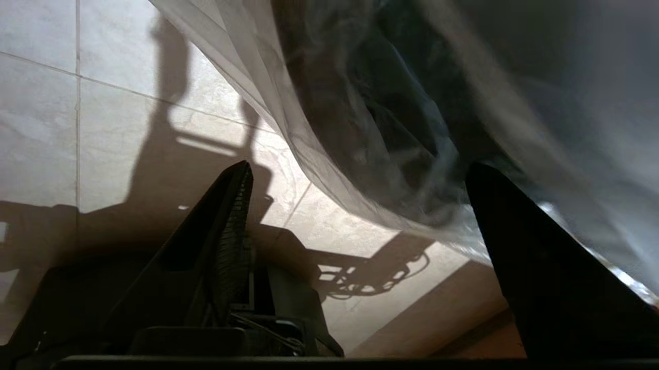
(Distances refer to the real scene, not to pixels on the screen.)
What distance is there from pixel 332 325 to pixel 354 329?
89mm

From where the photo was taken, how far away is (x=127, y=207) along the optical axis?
1.664 feet

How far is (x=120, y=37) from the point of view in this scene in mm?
343

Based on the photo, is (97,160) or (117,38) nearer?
(117,38)

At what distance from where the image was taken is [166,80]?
1.252 ft

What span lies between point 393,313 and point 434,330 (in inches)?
9.82

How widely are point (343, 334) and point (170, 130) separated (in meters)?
0.79

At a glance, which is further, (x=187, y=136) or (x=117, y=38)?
(x=187, y=136)

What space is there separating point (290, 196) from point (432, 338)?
34.40 inches

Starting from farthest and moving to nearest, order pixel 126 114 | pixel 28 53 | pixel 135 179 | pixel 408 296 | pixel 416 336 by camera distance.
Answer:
1. pixel 416 336
2. pixel 408 296
3. pixel 135 179
4. pixel 126 114
5. pixel 28 53

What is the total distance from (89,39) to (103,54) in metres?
0.02

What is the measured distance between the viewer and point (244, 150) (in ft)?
1.54

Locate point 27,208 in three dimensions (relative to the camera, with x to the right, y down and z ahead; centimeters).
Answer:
(-42.7, 2.3, 48.2)

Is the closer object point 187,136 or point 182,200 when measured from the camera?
point 187,136

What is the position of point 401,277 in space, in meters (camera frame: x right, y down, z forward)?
(0.182, 0.208, 0.812)

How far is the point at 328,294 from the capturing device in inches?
31.44

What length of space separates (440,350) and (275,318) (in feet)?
3.30

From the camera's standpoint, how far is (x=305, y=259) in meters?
0.68

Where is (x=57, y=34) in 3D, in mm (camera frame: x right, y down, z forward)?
(-265, -157, 332)

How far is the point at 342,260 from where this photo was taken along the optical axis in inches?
27.90

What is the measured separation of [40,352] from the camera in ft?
1.34

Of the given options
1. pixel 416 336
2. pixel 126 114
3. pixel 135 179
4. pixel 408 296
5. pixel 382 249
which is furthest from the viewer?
pixel 416 336

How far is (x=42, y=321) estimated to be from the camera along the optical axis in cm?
45.6
